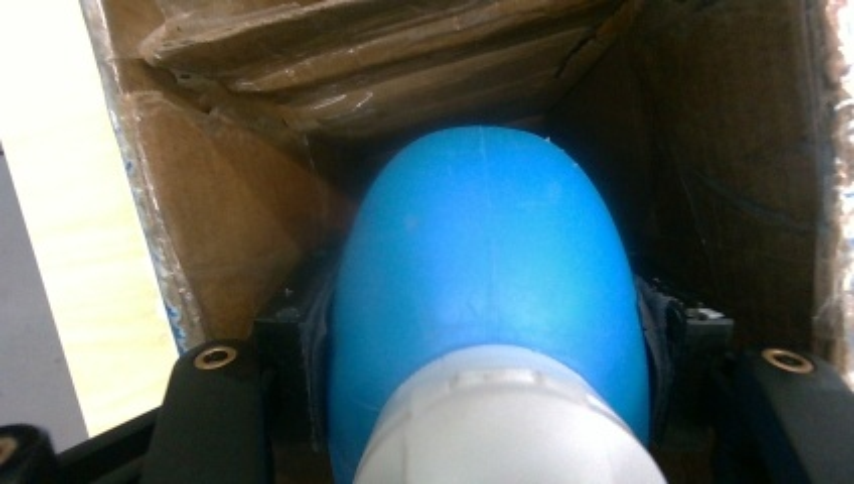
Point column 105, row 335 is 0 cm above the table.
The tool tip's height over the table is 12 cm.
